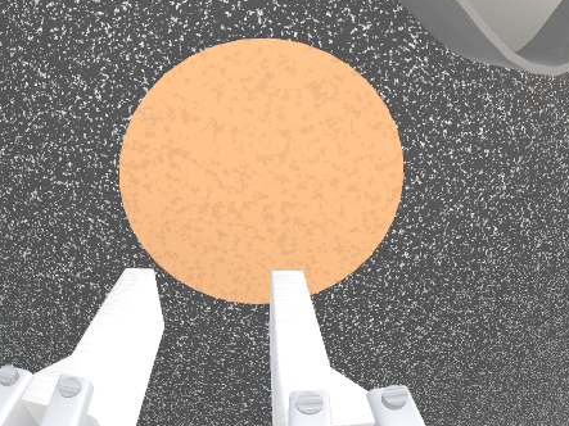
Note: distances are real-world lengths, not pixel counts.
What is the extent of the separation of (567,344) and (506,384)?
59 mm

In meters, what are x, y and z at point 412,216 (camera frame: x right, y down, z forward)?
(0.052, 0.001, 0.138)

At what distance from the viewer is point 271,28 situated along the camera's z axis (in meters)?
0.103

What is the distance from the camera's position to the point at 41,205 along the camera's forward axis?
0.397 ft

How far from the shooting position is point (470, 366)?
0.193 metres

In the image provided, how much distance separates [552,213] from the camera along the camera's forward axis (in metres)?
0.146

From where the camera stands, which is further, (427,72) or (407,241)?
(407,241)

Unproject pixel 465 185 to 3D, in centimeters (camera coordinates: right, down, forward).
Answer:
(7.4, -1.1, 13.4)

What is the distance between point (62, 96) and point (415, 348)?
20.1 centimetres

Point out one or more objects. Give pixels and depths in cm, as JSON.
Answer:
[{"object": "coaster", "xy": [261, 168], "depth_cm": 12.0}]

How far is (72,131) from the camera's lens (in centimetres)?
11.0

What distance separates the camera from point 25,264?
0.435ft

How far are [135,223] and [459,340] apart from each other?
0.178 m

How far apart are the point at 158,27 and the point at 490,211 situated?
149mm

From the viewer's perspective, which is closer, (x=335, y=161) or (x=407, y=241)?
(x=335, y=161)

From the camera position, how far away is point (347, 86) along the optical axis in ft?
0.359

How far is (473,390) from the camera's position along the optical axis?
209mm
